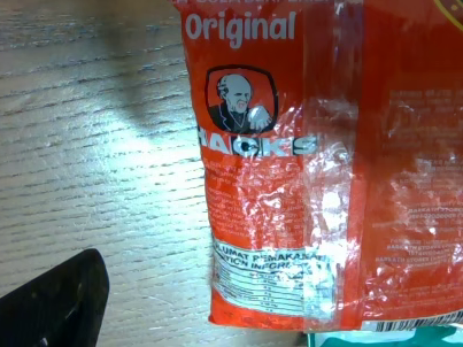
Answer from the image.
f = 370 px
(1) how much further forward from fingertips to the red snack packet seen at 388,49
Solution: 0.8 cm
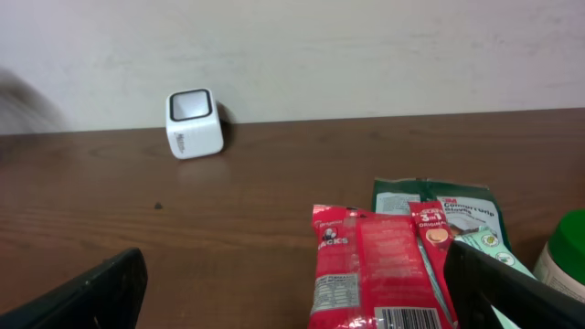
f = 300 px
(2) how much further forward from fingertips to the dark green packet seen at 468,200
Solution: 22.2 cm
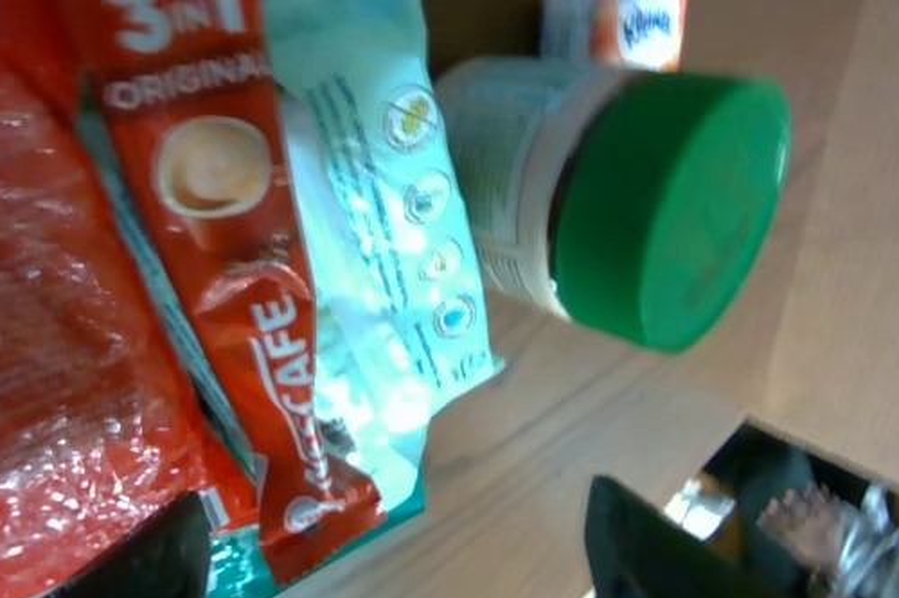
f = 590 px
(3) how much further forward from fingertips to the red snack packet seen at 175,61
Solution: 2.1 cm
